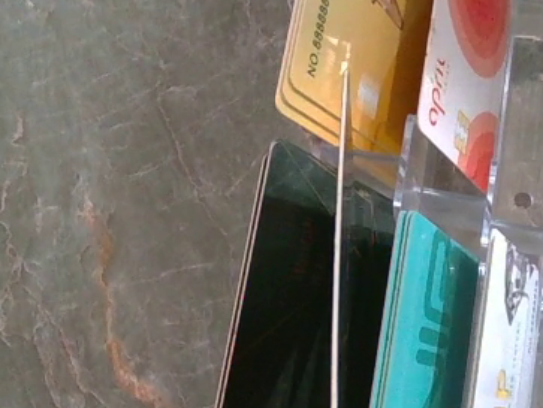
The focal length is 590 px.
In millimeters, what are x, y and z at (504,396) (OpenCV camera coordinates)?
(69, 57, 162)

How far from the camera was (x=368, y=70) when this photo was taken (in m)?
0.154

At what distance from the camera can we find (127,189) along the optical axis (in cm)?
25.8

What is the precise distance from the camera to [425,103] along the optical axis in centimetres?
14.9

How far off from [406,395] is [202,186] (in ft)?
0.465

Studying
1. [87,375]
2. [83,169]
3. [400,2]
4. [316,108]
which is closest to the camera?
[316,108]

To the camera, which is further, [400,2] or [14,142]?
[14,142]

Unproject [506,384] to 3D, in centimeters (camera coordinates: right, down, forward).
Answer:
(6.9, 5.3, 16.4)

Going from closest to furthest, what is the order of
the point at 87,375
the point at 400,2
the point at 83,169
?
the point at 400,2, the point at 87,375, the point at 83,169

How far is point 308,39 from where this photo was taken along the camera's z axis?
0.139m

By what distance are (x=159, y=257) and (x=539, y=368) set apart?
15.5 cm

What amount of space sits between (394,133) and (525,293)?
0.070 meters

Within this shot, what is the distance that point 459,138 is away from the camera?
165 mm

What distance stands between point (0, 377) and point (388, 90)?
19.3cm

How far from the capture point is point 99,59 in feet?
0.912

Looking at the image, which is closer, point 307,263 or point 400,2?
point 307,263

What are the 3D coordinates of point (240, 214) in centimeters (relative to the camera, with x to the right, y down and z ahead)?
(-1.2, 0.5, 24.6)

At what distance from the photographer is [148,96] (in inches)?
10.58

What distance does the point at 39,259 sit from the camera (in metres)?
0.256

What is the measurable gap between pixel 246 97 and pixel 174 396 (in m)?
0.128

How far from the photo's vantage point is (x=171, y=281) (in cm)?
24.3

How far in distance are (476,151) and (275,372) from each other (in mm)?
96
